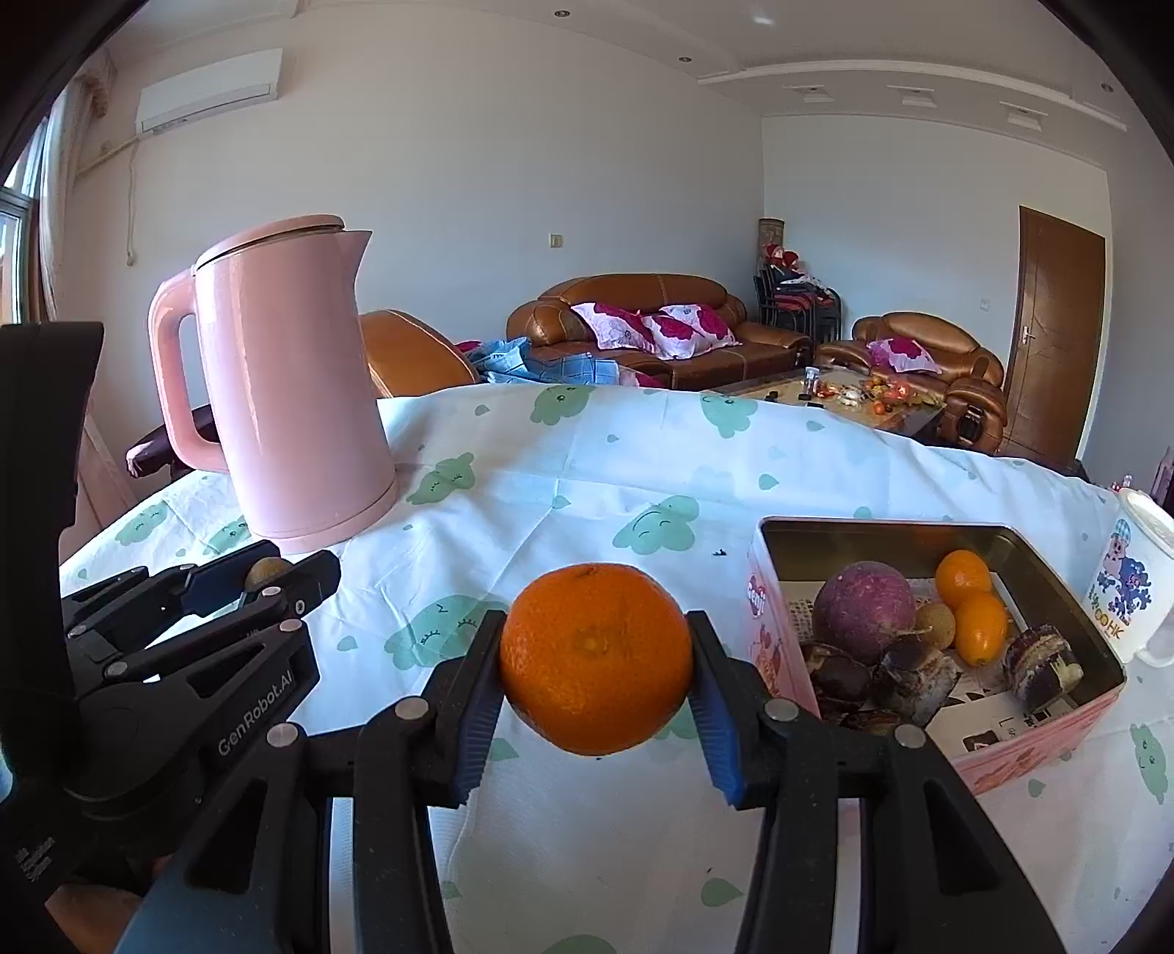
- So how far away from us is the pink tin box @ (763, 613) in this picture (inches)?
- approximately 7 in
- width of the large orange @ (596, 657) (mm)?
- approximately 42 mm
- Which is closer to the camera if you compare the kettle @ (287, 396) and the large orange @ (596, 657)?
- the large orange
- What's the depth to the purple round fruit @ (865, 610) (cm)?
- approximately 16 cm
